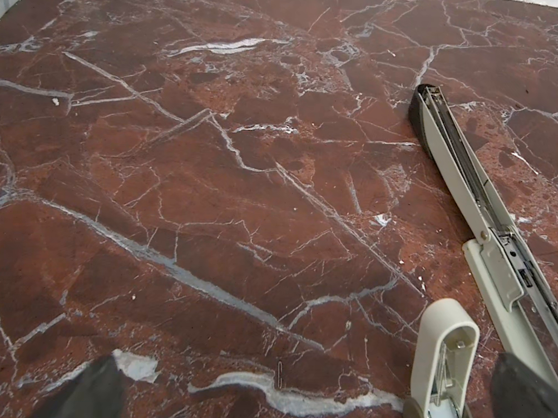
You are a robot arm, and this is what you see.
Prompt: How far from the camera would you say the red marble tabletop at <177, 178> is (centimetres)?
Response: around 28.9 centimetres

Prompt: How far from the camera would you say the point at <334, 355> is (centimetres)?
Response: around 23.2 centimetres

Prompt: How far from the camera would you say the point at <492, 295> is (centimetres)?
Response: around 24.9 centimetres

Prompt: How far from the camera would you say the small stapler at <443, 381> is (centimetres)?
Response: around 19.0 centimetres

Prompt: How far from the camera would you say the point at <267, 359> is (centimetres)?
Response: around 22.9 centimetres

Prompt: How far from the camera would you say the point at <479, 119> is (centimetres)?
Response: around 34.4 centimetres

